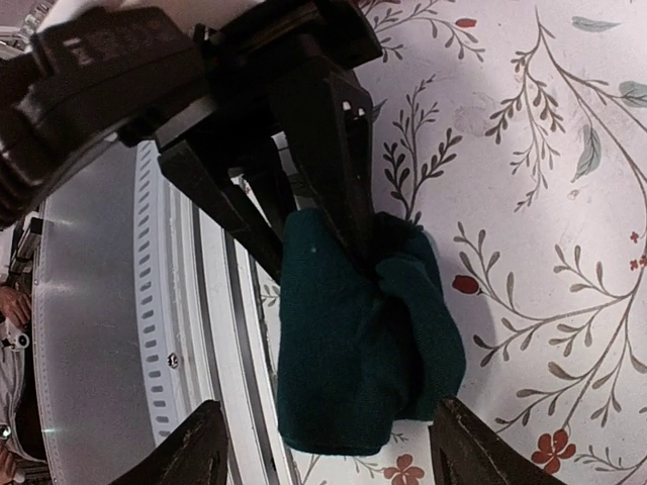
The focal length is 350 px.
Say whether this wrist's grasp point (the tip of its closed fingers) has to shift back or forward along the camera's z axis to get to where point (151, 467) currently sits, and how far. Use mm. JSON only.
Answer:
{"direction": "back", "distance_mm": 37}

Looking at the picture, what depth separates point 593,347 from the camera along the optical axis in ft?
0.313

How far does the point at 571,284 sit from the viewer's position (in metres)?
0.105

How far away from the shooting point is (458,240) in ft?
0.431

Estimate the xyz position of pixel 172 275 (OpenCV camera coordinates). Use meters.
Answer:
(-0.105, 0.024, 0.220)

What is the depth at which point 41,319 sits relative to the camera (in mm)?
408

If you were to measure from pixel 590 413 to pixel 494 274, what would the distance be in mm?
69

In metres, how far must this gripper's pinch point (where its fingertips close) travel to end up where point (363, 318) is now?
0.034

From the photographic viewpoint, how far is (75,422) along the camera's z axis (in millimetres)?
295

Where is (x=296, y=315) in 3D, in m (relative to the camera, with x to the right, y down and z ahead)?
(-0.010, 0.025, 0.112)

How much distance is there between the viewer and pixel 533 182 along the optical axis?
11.9 cm

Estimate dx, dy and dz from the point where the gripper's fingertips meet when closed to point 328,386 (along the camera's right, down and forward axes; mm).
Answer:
(0, -4, 14)

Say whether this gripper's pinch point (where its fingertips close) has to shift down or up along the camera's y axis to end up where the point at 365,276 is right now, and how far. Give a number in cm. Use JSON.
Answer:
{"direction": "up", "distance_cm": 4.0}

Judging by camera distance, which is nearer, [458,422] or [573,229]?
[458,422]

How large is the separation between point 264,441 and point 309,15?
19.2 cm

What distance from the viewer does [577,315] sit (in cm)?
10.1

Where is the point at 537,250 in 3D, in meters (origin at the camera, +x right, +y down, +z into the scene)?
(0.081, 0.004, 0.114)

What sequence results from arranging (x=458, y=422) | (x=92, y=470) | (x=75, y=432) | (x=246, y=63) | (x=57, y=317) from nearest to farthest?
(x=458, y=422) → (x=246, y=63) → (x=92, y=470) → (x=75, y=432) → (x=57, y=317)

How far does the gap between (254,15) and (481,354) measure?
14.4 centimetres

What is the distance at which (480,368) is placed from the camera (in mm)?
117

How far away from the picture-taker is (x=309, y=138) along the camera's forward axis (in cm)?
10.2

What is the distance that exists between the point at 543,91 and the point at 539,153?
0.031 meters

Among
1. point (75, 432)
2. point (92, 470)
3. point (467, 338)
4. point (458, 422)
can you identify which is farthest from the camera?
point (75, 432)

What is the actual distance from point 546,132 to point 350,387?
0.126 meters

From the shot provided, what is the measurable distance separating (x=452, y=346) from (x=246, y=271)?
0.390 ft

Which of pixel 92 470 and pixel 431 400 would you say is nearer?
pixel 431 400
